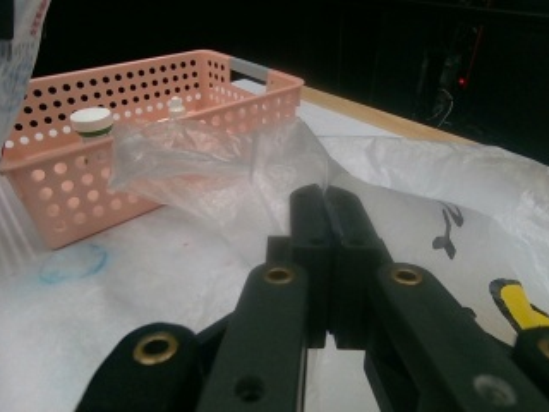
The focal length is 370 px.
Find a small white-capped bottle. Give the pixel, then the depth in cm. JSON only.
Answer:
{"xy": [91, 121], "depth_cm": 38.8}

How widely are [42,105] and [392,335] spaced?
0.492m

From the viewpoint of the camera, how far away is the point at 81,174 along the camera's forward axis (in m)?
0.283

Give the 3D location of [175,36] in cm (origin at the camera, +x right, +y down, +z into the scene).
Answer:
(-28.0, -48.2, 107.2)

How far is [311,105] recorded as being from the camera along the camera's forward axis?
58.2 centimetres

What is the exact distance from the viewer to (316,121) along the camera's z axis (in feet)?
1.713

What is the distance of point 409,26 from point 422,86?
11.46 inches

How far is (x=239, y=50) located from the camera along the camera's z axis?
1247 millimetres

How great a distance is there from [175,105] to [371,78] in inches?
54.38

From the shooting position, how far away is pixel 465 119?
1.830 m

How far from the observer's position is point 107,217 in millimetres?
315

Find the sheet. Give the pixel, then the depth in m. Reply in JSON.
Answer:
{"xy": [71, 261], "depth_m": 0.291}

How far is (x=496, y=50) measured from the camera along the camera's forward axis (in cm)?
162.5

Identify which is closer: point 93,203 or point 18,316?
point 18,316

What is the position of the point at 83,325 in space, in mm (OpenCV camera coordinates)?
(-122, 76, 242)

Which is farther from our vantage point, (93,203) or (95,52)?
(95,52)

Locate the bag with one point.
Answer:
[477,196]

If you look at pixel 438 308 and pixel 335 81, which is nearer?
pixel 438 308

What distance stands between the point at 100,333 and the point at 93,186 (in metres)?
0.116

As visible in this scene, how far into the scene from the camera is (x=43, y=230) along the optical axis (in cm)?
28.8
